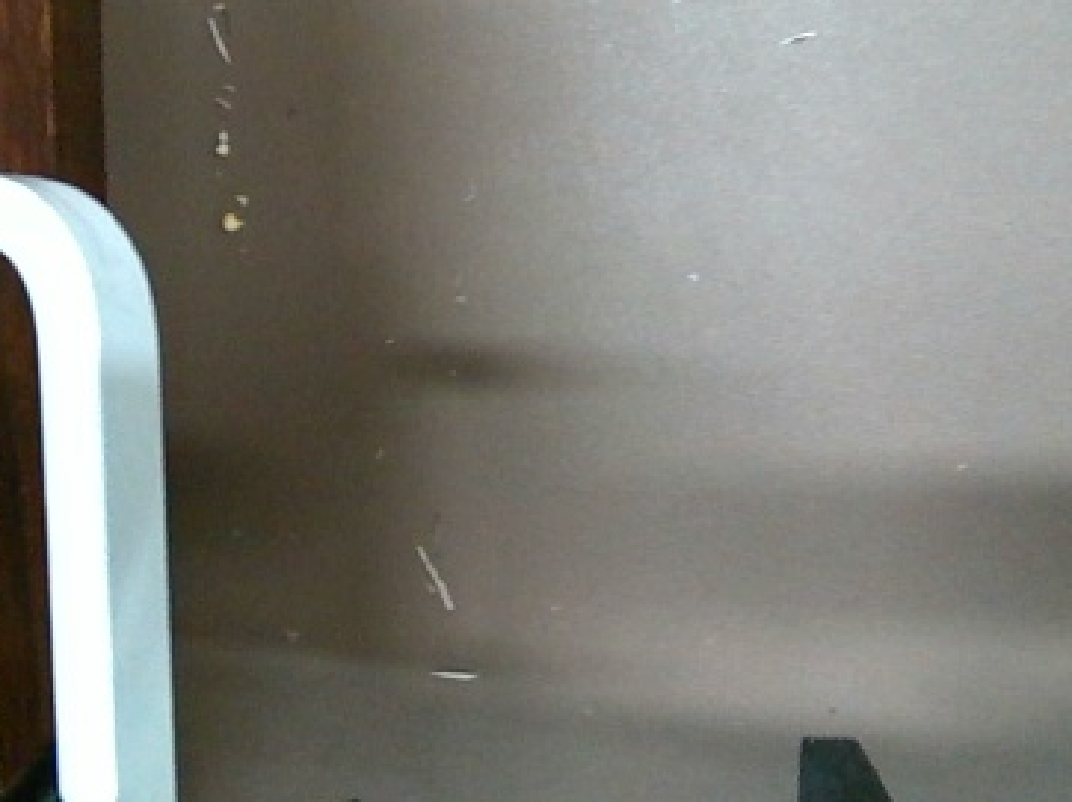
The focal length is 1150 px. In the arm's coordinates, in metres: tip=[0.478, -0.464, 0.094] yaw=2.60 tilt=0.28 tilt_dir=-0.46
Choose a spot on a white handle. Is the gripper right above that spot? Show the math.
White handle: pixel (69, 250)
Where the gripper would land: (619, 549)
Gap right in the picture ~ -0.032 m
Gap up in the picture ~ 0.075 m
Picture right, in the arm's axes = (cos(yaw), sin(yaw)) = (cos(2.60), sin(2.60)) = (-0.857, 0.516)
Picture up, in the arm's axes = (-sin(yaw), cos(yaw)) = (-0.516, -0.857)
Move = gap right * picture right + gap up * picture up = -0.032 * (-0.857, 0.516) + 0.075 * (-0.516, -0.857) = (-0.011, -0.081) m
Target = tip + move = (0.478, -0.464) + (-0.011, -0.081) = (0.467, -0.545) m
Distance to move = sqrt((-0.011)**2 + (-0.081)**2) = 0.082 m
Lined up (within 0.02 m)? 0.082 >= 0.02, so no
